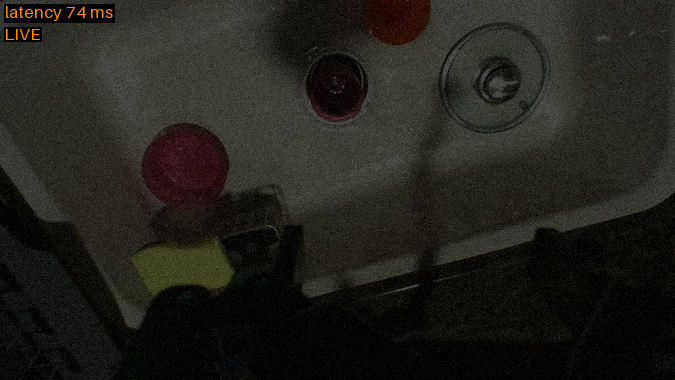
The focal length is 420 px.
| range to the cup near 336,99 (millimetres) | 621 |
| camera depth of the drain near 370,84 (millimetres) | 620 |
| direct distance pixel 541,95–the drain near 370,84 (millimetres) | 248 |
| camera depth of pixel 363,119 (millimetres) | 641 |
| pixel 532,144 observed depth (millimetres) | 644 |
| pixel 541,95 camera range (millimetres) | 614 |
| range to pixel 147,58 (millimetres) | 593 |
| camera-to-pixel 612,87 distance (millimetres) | 546 |
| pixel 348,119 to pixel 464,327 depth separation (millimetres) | 105 |
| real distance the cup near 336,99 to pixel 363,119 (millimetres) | 52 |
